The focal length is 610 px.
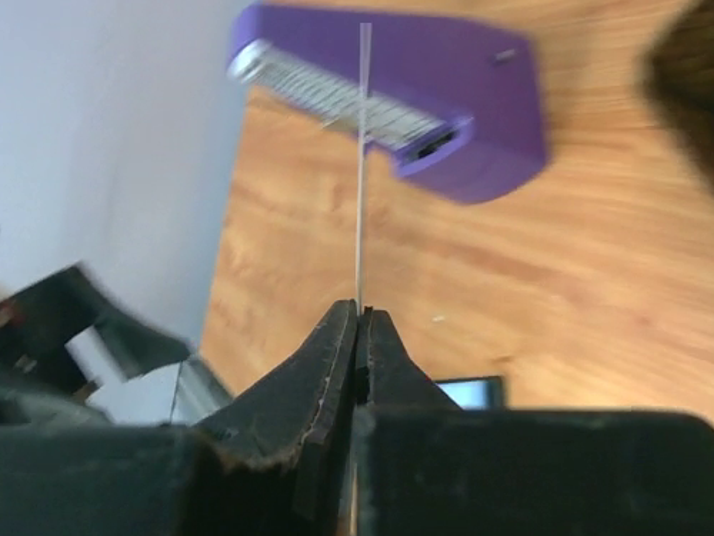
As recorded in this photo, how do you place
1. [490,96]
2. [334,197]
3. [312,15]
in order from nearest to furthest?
[312,15], [490,96], [334,197]

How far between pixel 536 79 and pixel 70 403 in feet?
1.200

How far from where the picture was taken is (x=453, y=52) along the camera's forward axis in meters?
0.377

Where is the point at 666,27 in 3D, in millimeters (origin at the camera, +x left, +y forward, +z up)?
(-129, 244, 100)

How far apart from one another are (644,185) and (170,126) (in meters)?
0.723

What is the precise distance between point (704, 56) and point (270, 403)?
0.265 meters

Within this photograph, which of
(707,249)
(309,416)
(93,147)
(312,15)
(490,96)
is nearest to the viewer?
(309,416)

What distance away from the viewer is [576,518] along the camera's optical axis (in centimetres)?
3.0

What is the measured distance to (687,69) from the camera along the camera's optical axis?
26.2 cm

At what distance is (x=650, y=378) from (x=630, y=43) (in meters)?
0.194

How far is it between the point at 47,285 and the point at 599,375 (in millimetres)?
390

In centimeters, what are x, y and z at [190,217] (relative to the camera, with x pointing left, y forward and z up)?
(25.0, 93.5, 7.6)

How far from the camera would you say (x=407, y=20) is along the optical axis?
369mm

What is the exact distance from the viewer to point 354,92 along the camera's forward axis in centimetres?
35.0

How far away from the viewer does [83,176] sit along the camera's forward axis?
85.3 cm

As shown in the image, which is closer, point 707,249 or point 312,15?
point 707,249

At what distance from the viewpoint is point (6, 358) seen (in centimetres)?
43.6

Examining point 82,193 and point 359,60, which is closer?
point 359,60

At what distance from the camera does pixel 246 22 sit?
33.0 centimetres

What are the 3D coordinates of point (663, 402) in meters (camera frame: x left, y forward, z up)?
(-0.160, 0.314, -0.070)

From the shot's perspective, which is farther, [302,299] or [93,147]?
[93,147]

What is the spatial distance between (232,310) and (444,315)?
443mm

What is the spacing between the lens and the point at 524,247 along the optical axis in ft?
1.331
